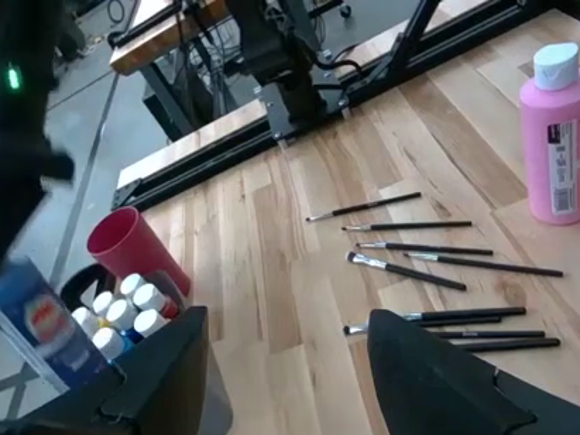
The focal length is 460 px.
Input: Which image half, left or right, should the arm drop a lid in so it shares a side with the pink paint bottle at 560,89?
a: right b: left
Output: a
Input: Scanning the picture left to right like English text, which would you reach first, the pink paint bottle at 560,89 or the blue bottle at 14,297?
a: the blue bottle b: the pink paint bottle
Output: a
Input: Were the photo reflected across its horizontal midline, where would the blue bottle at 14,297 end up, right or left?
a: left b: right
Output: a
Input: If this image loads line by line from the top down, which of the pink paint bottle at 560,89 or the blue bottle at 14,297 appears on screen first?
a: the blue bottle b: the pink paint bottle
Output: b
